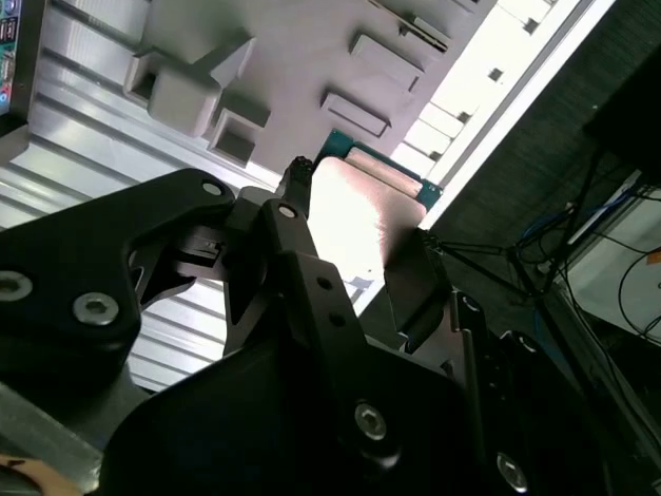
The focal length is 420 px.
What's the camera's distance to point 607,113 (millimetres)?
1134

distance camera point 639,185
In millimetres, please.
1025

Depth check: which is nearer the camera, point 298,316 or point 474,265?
point 298,316

